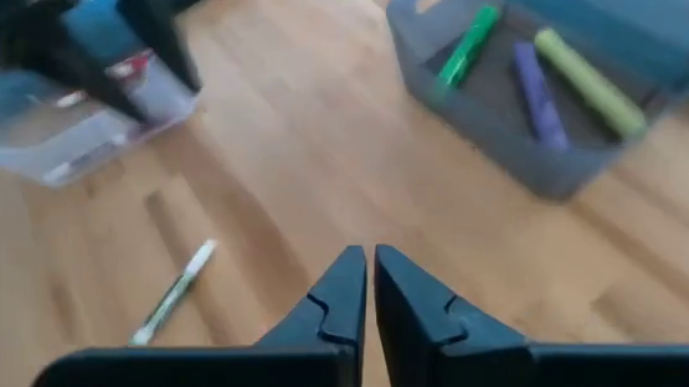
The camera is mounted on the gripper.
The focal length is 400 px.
Q: distance between the surface at column 255, row 137 and the grey bin @ column 546, row 92?
A) 18.5 inches
B) 35.0 inches
C) 9.7 inches
D) 5.1 inches
-> C
Guess how far the grey bin @ column 546, row 92 is from the lens.
A) 6.2 inches
B) 12.5 inches
-> B
If you measured from the camera, would the surface at column 255, row 137 or the surface at column 140, row 329 be closer?
A) the surface at column 140, row 329
B) the surface at column 255, row 137
-> A
Checking: how far is the surface at column 560, row 40 from my camera right now?
A) 7.4 inches
B) 23.9 inches
C) 13.3 inches
D) 4.1 inches
-> C
How far is the surface at column 152, row 8 away from the surface at column 19, row 11?
A) 0.9 inches
B) 1.5 inches
C) 2.4 inches
-> C
How far does the surface at column 19, row 11 lie from the point of view of this shot?
A) 9.8 inches
B) 3.4 inches
C) 4.8 inches
D) 6.9 inches
-> D
Is the camera more than 20 inches away from the surface at column 242, row 315?
A) No
B) Yes
-> A
How far away from the viewer does the surface at column 86, row 194 sit?
A) 9.7 inches
B) 14.8 inches
-> B
